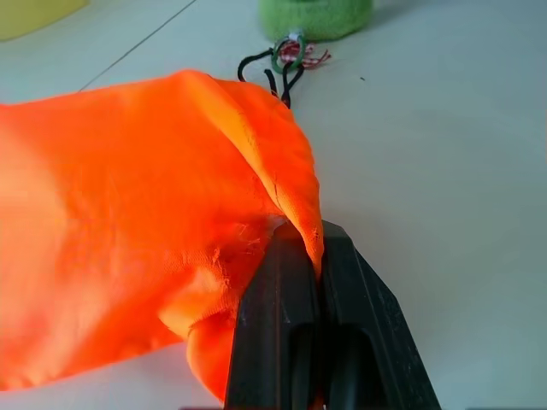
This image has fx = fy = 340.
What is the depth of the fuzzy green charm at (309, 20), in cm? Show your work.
Physical size ≈ 6.7 cm
Edges: (261, 20), (368, 20)
Size in pixels = 368 − 261 = 107 px
Depth = focal length × physical size / size in pixels = 340 × 6.7 / 107 = 21.3 cm
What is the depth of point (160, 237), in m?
0.096
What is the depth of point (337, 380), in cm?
6.4
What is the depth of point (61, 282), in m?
0.103
